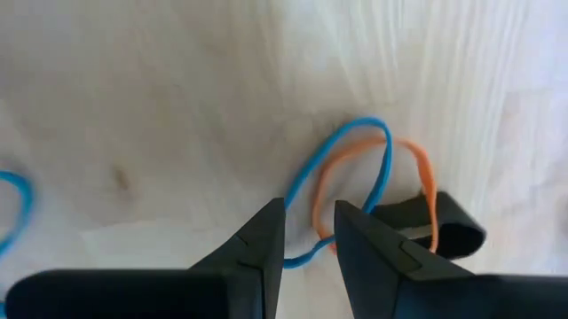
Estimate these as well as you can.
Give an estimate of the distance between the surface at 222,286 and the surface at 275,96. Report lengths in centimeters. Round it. About 8 centimeters.
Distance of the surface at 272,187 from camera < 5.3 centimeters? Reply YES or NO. NO.
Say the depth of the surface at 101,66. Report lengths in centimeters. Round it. About 10 centimeters.
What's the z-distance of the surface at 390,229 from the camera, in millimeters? About 79 millimeters.
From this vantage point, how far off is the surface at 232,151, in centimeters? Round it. About 12 centimeters.
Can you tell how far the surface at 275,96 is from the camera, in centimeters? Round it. About 11 centimeters.
